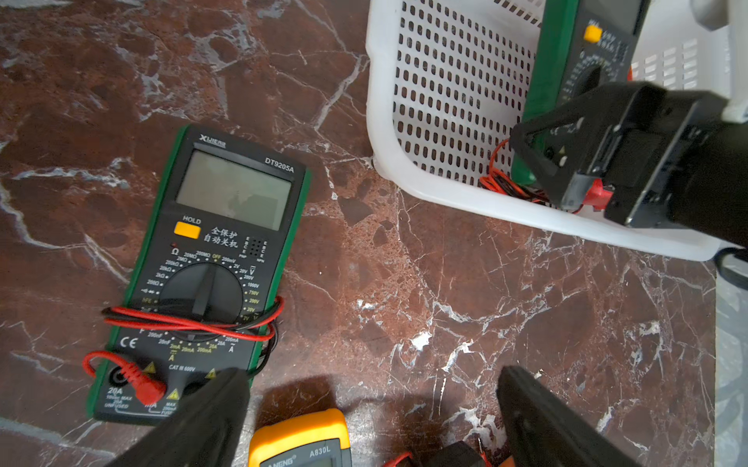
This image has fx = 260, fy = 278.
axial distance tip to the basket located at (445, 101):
22.5 centimetres
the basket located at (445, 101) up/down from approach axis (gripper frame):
up 7.9 centimetres
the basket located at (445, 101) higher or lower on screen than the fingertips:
higher
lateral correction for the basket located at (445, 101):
right 7.3 centimetres
